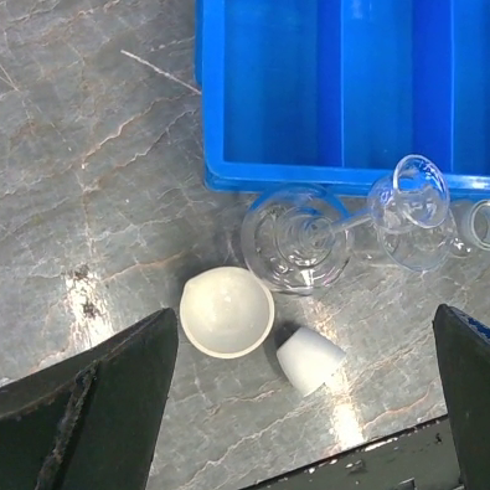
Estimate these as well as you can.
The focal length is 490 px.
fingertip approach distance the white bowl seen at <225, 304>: 115 millimetres
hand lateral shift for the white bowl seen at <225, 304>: 59 millimetres to the left
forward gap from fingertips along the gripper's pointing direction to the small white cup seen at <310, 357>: 85 millimetres
